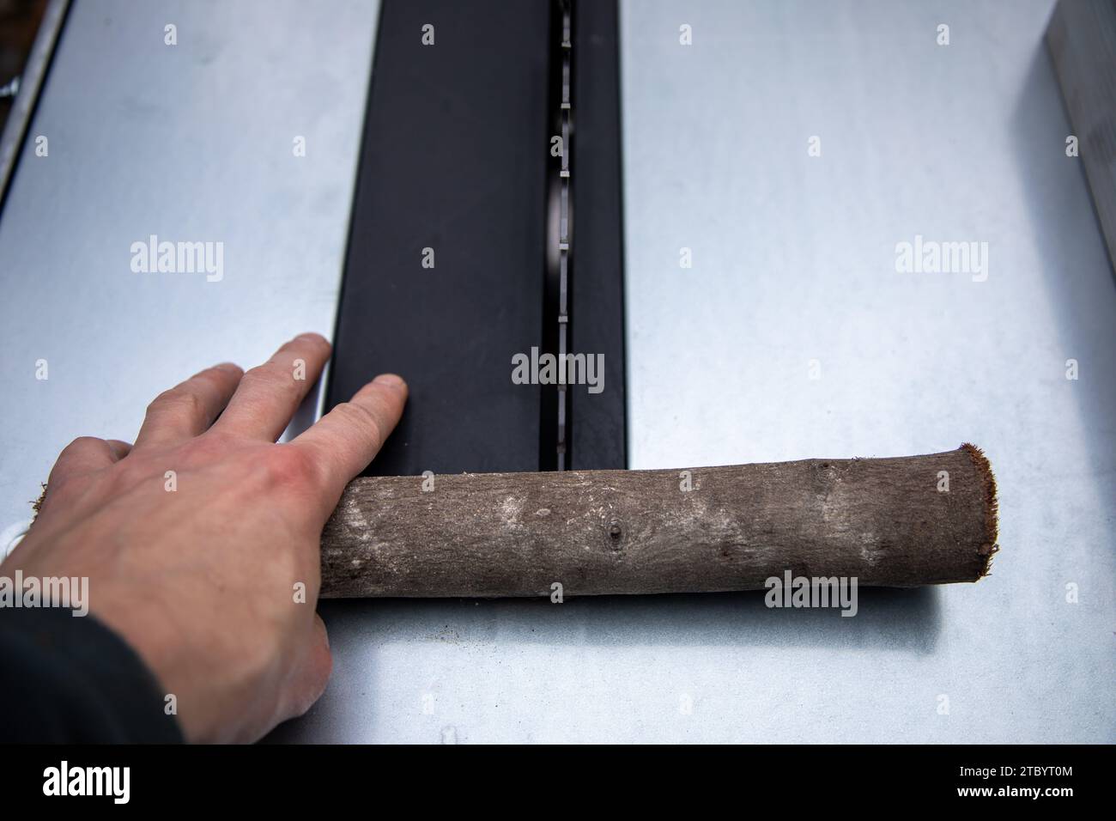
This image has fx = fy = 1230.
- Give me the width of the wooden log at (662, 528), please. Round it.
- About 4 cm.
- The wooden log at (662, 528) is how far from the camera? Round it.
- About 41 cm.
